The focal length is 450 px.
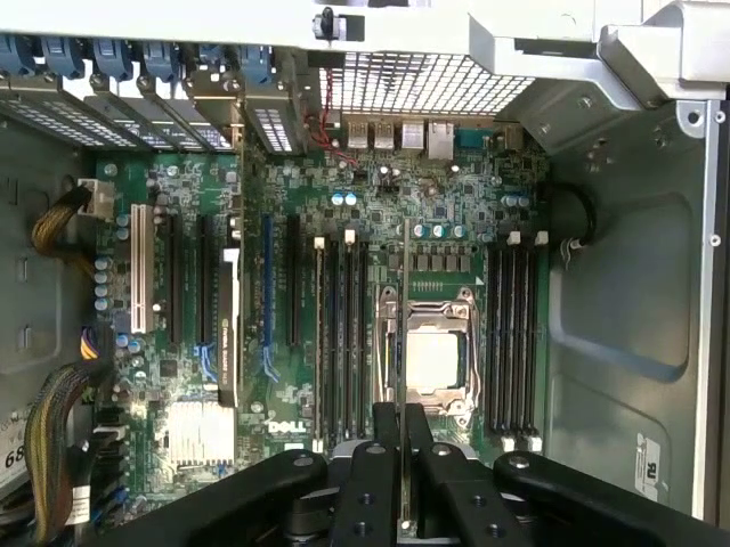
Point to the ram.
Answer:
(406, 296)

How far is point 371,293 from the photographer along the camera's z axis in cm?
32.2

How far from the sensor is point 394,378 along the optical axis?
321mm

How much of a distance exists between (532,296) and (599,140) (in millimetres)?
124

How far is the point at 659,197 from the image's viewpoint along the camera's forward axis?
213mm

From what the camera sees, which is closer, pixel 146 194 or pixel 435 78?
pixel 435 78

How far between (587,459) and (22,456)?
335 mm

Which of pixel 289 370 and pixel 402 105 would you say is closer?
pixel 402 105

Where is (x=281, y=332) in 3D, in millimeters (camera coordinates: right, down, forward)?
(-59, 38, 319)

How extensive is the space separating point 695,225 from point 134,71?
0.829ft

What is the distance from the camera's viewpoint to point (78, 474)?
0.882 ft

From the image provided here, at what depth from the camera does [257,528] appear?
0.290 ft

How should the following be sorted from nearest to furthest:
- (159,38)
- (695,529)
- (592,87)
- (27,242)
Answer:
(695,529) → (159,38) → (592,87) → (27,242)

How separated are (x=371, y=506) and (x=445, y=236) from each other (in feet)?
0.849

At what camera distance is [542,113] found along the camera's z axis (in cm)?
24.8

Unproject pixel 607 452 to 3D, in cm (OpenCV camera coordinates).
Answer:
(14.3, 10.2, 26.1)

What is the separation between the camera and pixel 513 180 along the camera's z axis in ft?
1.075

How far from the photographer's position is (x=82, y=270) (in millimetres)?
299
